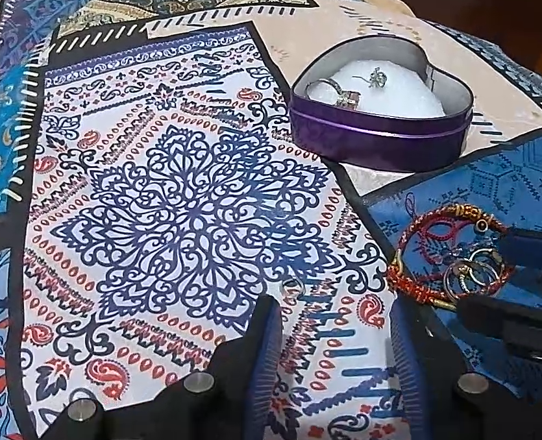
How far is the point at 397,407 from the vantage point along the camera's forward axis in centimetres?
12.9

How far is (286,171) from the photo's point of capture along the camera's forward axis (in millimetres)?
215

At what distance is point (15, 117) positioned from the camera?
0.744 ft

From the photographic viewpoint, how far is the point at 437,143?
7.47 inches

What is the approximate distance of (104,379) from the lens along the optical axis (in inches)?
4.84

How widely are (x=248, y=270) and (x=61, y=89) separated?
0.660 feet

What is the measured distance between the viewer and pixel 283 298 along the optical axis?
0.17m

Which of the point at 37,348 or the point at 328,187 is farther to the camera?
the point at 328,187

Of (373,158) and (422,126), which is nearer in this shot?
(422,126)

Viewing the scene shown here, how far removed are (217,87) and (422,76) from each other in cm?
13.6

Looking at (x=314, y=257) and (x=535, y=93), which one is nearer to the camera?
(x=314, y=257)

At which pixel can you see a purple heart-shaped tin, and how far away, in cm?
(381, 121), 18.6 cm

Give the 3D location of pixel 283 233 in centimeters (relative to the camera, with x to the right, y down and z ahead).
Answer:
(0.6, 0.6, 19.2)

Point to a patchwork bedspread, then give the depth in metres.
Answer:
(182, 205), 0.202 metres

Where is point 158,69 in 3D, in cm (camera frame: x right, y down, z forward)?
(-8.5, -10.7, 27.0)

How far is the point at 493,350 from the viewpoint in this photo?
145 mm

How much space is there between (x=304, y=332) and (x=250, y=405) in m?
0.08

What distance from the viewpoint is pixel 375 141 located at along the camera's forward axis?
19.6 cm

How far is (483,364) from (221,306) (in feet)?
0.37
